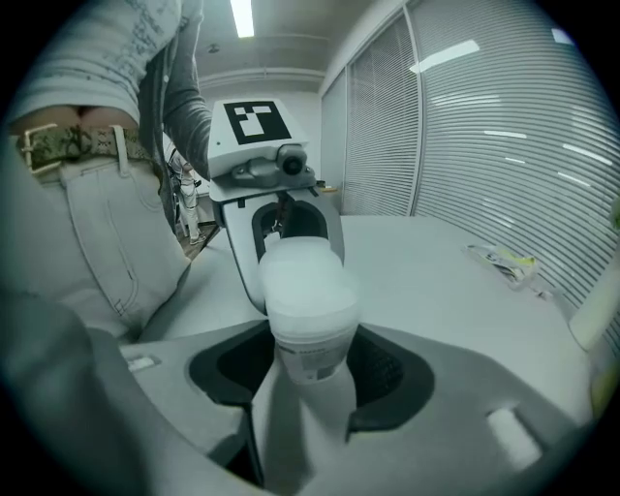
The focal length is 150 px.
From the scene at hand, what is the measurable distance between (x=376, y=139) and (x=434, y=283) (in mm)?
1402

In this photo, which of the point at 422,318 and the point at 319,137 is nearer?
the point at 422,318

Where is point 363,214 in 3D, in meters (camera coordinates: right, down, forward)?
(0.553, -0.354, 1.492)

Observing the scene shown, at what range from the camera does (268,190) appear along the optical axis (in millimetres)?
127

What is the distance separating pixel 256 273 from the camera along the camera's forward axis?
10.7cm

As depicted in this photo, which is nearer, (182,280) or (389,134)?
(182,280)

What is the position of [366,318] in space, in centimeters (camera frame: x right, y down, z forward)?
(6.5, 8.3, 15.8)

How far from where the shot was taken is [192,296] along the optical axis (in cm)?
17.5

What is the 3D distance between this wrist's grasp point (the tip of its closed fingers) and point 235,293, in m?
0.135

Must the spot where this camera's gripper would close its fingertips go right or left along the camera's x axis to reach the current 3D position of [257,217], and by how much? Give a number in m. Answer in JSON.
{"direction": "left", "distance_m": 0.040}

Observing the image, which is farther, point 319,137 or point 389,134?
point 319,137

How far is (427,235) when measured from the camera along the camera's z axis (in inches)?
16.22

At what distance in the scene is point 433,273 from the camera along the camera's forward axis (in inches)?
9.03

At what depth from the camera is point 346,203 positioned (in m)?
1.862

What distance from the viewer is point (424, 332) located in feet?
0.429

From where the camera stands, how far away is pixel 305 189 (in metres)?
0.147

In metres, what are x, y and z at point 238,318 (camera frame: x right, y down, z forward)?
(-0.088, 0.085, 0.156)

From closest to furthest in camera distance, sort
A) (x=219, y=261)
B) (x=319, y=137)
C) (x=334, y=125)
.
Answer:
(x=219, y=261)
(x=334, y=125)
(x=319, y=137)

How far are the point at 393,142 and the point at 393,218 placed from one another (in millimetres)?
805

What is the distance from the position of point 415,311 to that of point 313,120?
10.927 ft

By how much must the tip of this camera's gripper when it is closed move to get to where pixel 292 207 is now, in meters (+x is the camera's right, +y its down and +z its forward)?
(-0.013, -0.094, 0.040)

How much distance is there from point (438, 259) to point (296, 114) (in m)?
3.291

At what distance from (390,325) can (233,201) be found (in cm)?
20.8

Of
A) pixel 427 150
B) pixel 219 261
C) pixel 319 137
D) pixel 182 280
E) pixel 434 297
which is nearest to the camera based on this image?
pixel 434 297

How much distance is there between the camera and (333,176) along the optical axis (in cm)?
215.0

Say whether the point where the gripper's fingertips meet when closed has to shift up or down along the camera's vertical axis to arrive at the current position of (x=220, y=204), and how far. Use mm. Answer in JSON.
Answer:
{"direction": "up", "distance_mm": 91}

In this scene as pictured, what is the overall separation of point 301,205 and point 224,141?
9.0 cm
